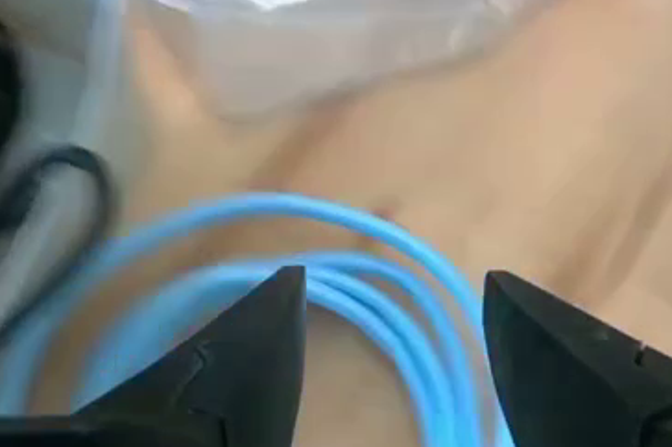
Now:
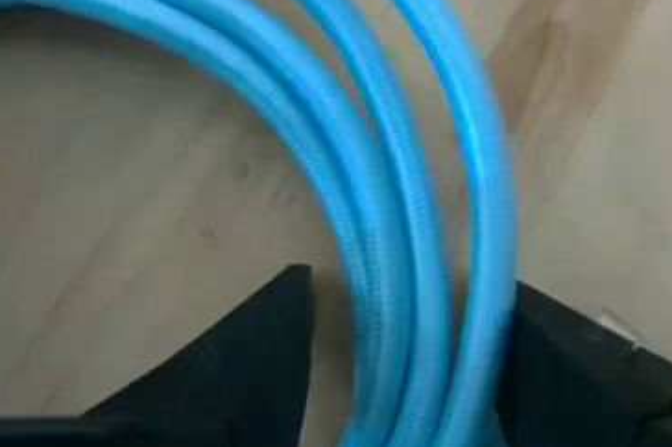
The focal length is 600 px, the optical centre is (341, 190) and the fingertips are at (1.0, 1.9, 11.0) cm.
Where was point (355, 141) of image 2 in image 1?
[442, 383]
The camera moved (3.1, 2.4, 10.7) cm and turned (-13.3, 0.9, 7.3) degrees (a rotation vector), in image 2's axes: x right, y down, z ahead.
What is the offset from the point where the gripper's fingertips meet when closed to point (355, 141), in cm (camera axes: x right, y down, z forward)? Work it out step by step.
In image 1: (442, 383)
Lens distortion: small
Corrected for the turn = (442, 383) rotated by (13.3, -0.9, -7.3) degrees = (442, 225)
Disparity in x = 442 - 355 = 87 px
Pixels from centre = 442 - 341 = 101 px
Depth = (focal length × move right - pixels from centre × move ahead) / disparity = (600 × 3.1 - 101 × 10.7) / 87 = (1860 - 1080.7) / 87 = 779.3 / 87 = 9.0 cm
Right of the camera = (x - centre x) × depth / focal length = (355 - 341) × 9.0 / 600 = 0.2 cm
Down from the camera = (y - centre y) × depth / focal length = (141 - 190) × 9.0 / 600 = -0.7 cm
Offset = (right, down, depth) - fingertips = (0.2, -0.7, 9.0) - (1.0, 1.9, 11.0) = (-0.8, -2.6, -2.0) cm
Would closing now pinch that exact spot? no
